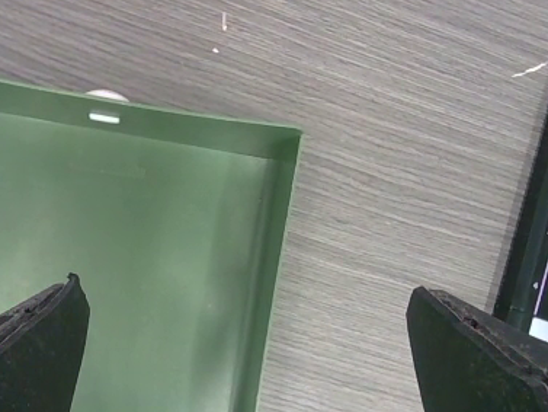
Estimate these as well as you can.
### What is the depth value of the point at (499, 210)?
0.337m

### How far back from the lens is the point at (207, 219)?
0.309m

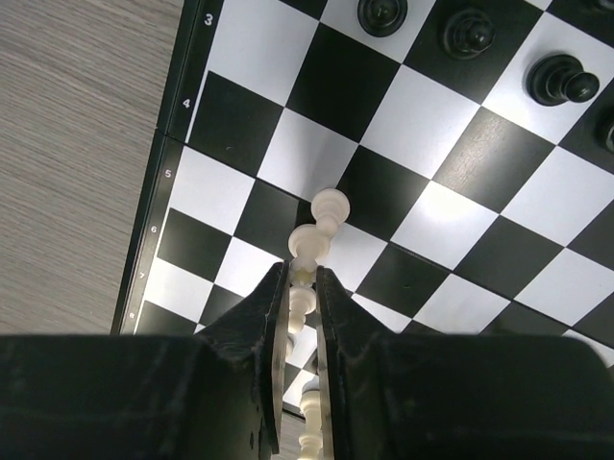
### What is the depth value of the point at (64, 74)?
0.166m

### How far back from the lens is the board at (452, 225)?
0.154m

